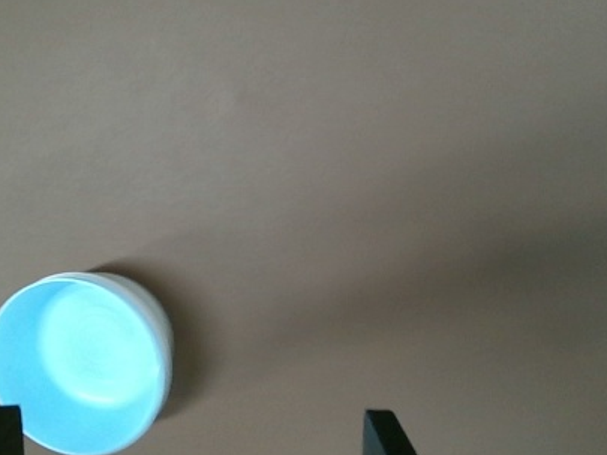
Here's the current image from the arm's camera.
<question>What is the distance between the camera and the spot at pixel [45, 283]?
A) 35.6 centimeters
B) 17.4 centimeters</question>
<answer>A) 35.6 centimeters</answer>
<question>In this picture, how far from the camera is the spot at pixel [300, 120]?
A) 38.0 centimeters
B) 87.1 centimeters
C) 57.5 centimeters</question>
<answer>A) 38.0 centimeters</answer>
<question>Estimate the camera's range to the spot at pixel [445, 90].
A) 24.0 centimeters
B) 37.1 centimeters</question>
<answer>B) 37.1 centimeters</answer>
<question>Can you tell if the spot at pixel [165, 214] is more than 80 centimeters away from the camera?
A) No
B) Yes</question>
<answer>A) No</answer>
